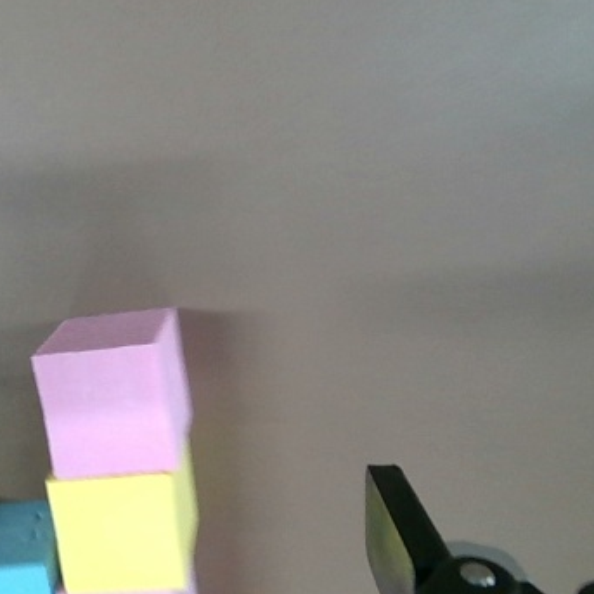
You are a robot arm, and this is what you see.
(1) How much should the claw move across and up or down to aim at the yellow block at (127, 529)? In centimetres, please. Use signs: + is left and up.
Solution: [3, -10]
(2) Under 30 cm from my fingertips to the pink block at (111, 371)? Answer yes or no.
Solution: yes
(3) Quick check: fingertips to the yellow block at (127, 529), along the approach axis, how far? In centimetres, please.
Solution: 15
